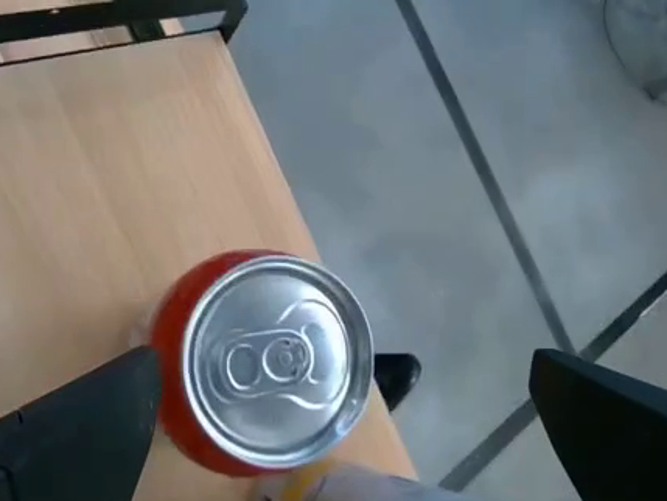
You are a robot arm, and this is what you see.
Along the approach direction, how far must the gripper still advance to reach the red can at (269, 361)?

approx. 0.016 metres

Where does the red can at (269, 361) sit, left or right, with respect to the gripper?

left

